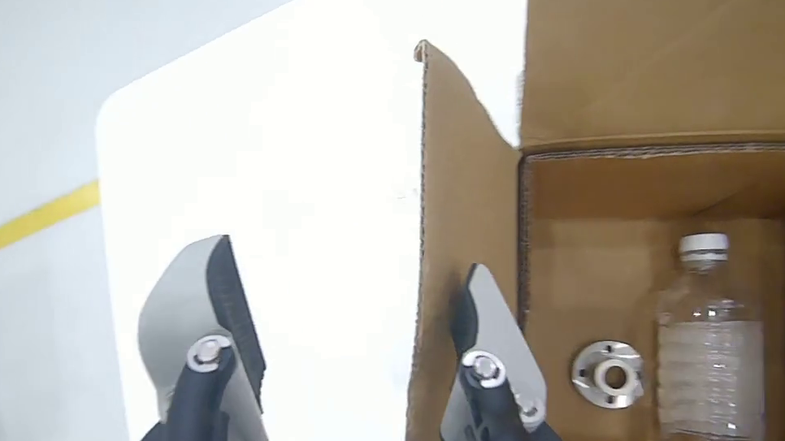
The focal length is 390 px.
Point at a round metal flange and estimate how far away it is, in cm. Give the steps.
Position in the image: (607, 377)
Endpoints: (607, 340), (607, 408)
Size in pixels = 408 - 340 = 68 px
Physical size: about 5.5 cm
Depth = focal length * physical size / size in pixels = 390 * 5.5 / 68 = 31.5 cm
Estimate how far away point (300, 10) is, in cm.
45.0
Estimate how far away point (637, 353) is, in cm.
30.1
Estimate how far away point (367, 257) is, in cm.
39.3
